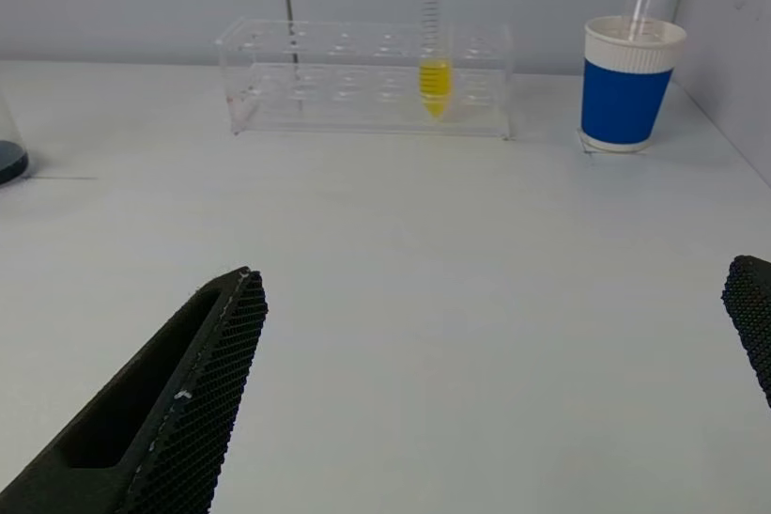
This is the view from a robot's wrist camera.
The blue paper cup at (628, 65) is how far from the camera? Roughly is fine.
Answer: 18 in
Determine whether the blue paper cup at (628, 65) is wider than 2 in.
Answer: Yes
